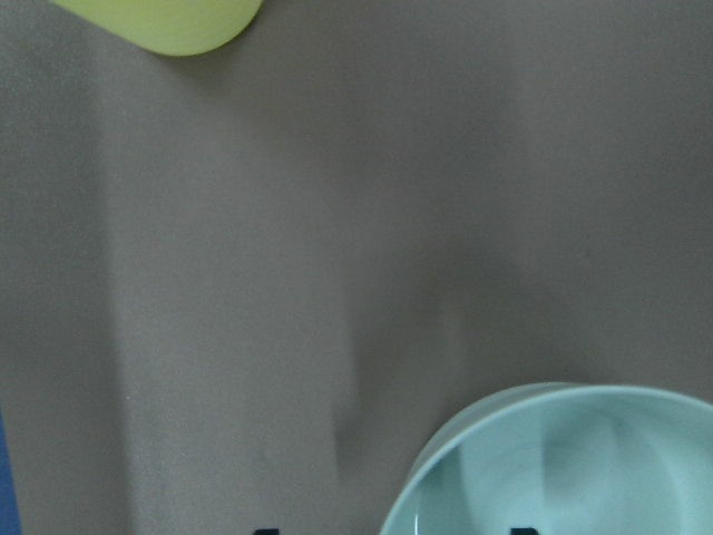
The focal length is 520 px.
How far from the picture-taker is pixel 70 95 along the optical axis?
0.558ft

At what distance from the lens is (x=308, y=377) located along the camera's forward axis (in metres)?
0.172

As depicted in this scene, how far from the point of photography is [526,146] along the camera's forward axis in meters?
0.165

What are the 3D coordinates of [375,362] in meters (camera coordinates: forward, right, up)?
(0.171, 0.006, -0.030)

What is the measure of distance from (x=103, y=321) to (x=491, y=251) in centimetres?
13.1

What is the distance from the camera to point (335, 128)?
0.548 feet

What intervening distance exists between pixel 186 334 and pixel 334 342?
50 millimetres

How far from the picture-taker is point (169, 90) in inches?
6.64

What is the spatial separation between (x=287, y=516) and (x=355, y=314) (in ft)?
0.237

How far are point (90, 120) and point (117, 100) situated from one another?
0.011 meters

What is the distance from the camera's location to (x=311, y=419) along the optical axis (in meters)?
0.173

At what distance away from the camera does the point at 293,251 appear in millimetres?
170

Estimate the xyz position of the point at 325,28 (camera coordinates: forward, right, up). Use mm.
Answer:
(165, -10, 77)

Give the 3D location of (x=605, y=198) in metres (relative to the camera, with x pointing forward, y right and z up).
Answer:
(0.165, 0.079, 0.023)

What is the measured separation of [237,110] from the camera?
0.168 m

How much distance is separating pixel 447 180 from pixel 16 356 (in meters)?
0.157

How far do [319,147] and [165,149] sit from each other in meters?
0.051

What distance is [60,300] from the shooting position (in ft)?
0.571
